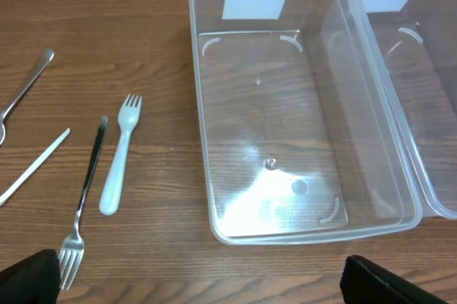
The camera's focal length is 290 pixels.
Am I to the right of the white plastic utensil @ <128, 116>, meaning I should slide left? (yes/no) yes
Given the gripper's current pointing direction, how far ahead of the fingertips is the white plastic utensil @ <128, 116> (centimetres)? 27.9 centimetres
